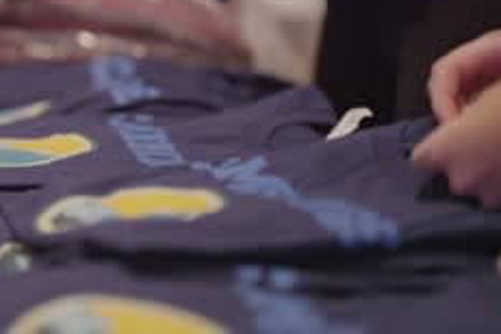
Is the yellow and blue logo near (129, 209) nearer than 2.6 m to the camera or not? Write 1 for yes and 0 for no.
1

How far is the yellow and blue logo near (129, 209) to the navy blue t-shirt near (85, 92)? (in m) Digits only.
0.4

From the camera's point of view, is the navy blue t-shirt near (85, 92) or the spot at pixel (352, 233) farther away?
navy blue t-shirt near (85, 92)

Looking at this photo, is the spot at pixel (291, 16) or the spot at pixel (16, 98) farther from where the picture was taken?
spot at pixel (291, 16)

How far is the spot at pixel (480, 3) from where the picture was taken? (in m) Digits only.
1.6

